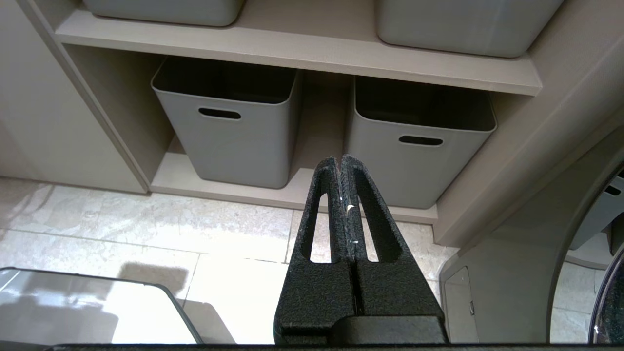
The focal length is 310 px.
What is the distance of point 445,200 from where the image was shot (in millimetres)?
760

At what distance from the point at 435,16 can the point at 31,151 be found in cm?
84.9

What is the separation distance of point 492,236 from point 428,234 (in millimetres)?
268

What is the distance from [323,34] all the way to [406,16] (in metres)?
0.128

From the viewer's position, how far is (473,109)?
639 millimetres

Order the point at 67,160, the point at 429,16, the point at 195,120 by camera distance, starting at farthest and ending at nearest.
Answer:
the point at 67,160 > the point at 195,120 > the point at 429,16

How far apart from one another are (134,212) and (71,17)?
46.4 cm

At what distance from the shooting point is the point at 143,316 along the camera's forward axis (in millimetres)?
431

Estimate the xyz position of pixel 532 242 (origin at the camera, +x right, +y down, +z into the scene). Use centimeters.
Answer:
(31.1, 9.6, 44.5)

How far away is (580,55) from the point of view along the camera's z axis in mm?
403

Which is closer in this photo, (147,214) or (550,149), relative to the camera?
(550,149)

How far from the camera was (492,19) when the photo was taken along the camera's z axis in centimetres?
43.8

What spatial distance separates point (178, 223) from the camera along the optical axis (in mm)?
788

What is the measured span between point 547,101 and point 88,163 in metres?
0.885

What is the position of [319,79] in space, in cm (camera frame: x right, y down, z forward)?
(2.2, -29.6, 100.1)

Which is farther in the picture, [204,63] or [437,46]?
[204,63]

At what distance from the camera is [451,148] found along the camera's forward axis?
59.6 cm

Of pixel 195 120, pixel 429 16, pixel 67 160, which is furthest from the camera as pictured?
pixel 67 160

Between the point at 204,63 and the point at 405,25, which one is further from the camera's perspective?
the point at 204,63

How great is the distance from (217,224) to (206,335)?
25.4 cm

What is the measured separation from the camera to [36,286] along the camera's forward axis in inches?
17.09

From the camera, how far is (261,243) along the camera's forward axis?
0.772 m

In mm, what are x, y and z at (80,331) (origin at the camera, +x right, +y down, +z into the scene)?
(-305, 208, 415)
